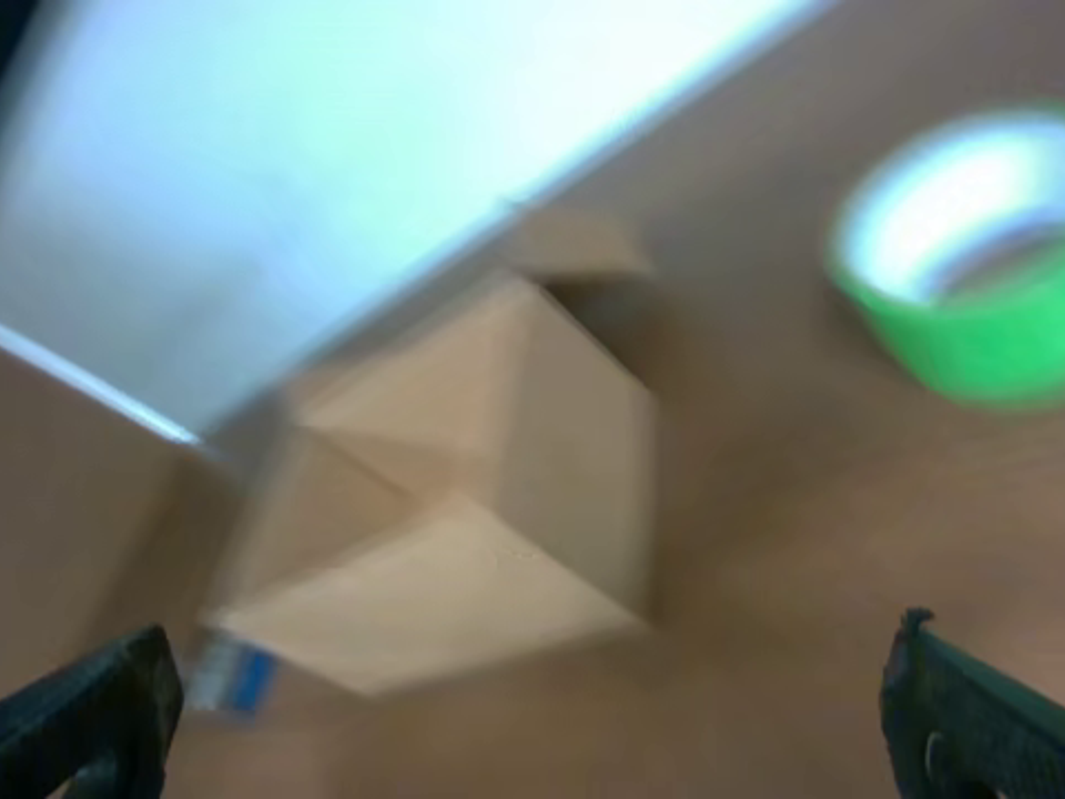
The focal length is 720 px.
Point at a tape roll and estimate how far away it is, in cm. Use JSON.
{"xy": [1019, 178], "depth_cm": 26.5}
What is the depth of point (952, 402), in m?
0.261
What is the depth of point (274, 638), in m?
0.367
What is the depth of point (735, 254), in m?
0.404
